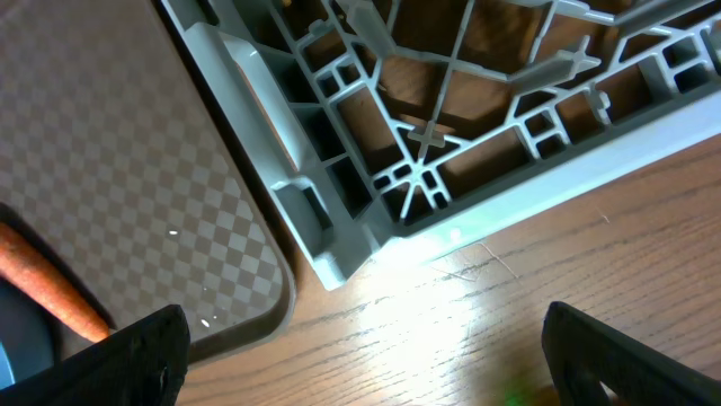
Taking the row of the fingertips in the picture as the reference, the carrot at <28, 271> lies above it.
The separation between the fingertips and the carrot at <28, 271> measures 0.31 m.
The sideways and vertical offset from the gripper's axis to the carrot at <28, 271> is 0.25 m to the left and 0.09 m down.
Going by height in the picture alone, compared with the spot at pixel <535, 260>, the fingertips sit lower.
